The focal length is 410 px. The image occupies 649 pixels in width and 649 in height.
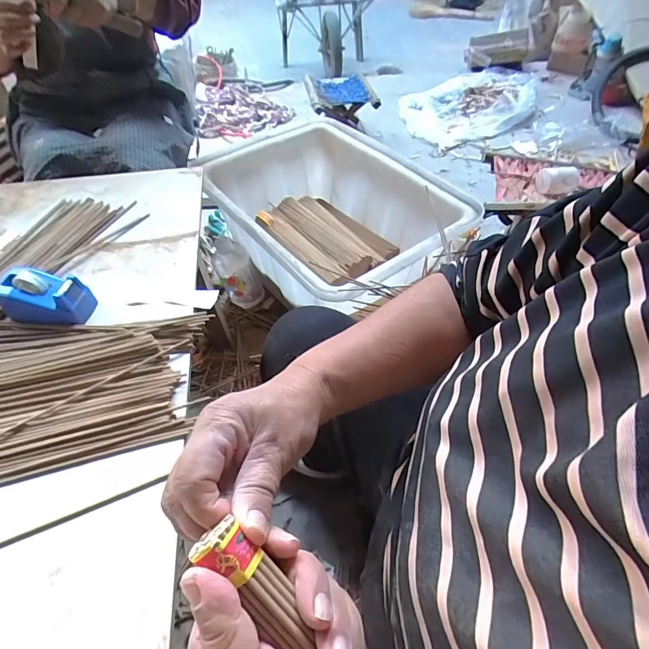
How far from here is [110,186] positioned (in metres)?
0.712

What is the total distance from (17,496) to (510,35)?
2.563 metres

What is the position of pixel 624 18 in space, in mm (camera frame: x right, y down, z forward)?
(1250, -1274, 1720)

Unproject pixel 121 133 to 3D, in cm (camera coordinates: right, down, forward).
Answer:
(-40.3, -37.9, 82.1)

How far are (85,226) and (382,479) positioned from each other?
56.8cm

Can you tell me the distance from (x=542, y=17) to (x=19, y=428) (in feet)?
9.286

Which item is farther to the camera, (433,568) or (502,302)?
(502,302)

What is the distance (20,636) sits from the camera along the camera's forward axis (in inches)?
12.89

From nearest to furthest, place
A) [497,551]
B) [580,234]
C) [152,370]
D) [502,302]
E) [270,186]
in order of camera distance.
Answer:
[497,551], [580,234], [502,302], [152,370], [270,186]

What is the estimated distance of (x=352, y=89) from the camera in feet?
4.856

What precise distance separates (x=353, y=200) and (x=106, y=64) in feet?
2.071

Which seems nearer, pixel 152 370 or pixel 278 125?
pixel 152 370

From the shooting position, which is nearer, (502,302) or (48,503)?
(502,302)

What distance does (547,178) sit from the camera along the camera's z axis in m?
0.882

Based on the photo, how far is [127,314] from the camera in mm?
545

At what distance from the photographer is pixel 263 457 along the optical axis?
0.735 feet

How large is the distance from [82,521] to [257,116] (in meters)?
1.717

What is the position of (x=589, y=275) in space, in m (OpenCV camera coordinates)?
(0.129, -0.024, 0.200)

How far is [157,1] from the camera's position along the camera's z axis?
32.53 inches

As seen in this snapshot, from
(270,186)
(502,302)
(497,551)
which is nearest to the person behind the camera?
(497,551)

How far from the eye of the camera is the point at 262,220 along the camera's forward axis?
3.459 ft

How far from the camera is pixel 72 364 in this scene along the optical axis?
0.479 meters

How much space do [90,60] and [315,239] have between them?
0.587m
